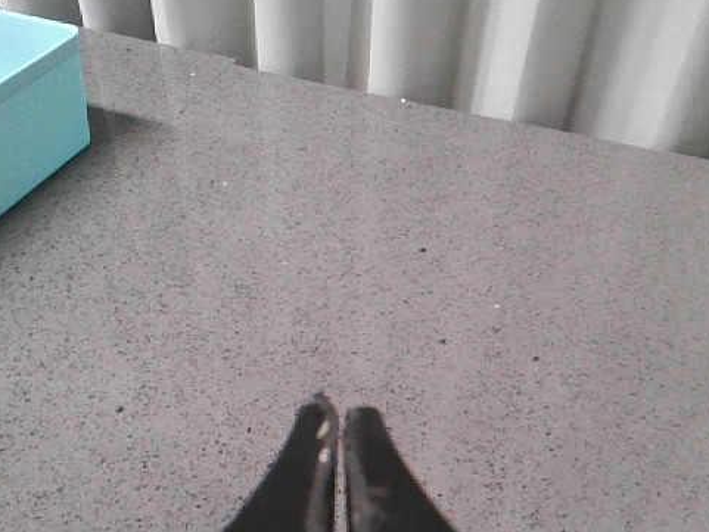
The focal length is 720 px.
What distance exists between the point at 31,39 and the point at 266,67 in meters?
0.236

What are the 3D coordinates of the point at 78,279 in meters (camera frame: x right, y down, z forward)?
(-0.192, 0.009, 0.502)

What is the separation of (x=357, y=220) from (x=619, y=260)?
19.6 centimetres

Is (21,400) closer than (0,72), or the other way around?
(21,400)

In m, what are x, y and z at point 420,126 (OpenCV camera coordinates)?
(0.061, -0.129, 0.662)

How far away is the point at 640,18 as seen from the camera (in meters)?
0.610

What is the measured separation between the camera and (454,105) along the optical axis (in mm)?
720

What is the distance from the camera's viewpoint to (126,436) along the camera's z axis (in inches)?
16.10

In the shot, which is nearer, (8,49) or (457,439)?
(457,439)

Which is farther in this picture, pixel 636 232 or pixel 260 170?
pixel 260 170

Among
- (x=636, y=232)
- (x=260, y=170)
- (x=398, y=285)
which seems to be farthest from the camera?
(x=260, y=170)

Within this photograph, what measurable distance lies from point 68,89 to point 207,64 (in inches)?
7.72

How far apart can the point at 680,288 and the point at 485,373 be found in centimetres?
16.6

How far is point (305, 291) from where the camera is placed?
1.640ft

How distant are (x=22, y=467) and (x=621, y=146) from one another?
0.529m

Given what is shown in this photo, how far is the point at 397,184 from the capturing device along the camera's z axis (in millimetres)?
594

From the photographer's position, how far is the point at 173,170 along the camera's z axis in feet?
1.975

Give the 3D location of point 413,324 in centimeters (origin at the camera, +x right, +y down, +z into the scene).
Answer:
(3.9, 3.9, 47.9)

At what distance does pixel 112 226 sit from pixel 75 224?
0.090 ft

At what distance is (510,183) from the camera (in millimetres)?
599

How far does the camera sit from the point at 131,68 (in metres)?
0.729

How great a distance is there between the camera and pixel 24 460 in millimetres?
396

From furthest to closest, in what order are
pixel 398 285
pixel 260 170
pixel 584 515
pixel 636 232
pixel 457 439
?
pixel 260 170
pixel 636 232
pixel 398 285
pixel 457 439
pixel 584 515
